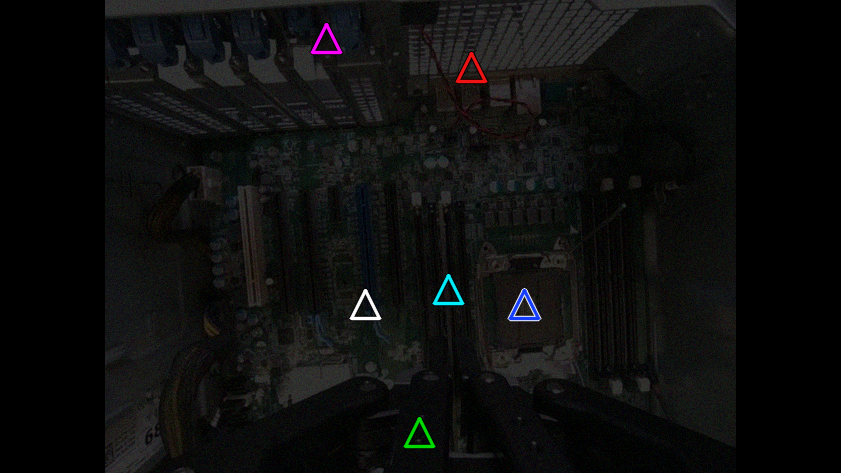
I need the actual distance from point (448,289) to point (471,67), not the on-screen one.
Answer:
15.3 cm
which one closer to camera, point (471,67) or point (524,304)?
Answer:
point (471,67)
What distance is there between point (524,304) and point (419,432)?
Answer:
22.8 cm
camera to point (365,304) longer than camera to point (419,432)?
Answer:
yes
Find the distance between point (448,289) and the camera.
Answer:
29.0 cm
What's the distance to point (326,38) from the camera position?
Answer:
17.3 cm
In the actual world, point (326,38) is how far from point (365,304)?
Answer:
17.7 cm
